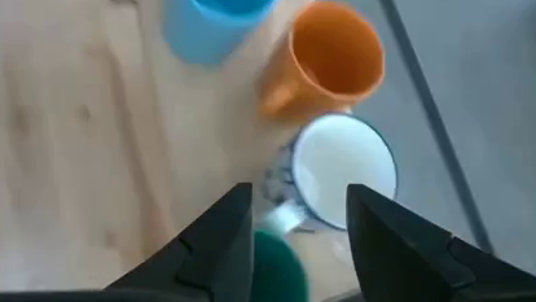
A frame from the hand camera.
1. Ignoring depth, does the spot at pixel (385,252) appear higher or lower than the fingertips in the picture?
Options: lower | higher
lower
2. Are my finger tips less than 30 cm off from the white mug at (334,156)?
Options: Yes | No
Yes
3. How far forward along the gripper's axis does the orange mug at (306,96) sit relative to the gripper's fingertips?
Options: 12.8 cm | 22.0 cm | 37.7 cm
22.0 cm
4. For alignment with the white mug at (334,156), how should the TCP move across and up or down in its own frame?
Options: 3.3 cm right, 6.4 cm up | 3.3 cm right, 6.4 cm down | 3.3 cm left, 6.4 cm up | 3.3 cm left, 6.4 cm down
3.3 cm right, 6.4 cm down
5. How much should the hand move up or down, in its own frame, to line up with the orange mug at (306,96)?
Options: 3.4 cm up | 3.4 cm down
3.4 cm down
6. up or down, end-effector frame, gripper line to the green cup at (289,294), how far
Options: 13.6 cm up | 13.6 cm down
13.6 cm down
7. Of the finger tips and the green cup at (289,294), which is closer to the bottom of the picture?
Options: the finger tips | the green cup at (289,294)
the green cup at (289,294)
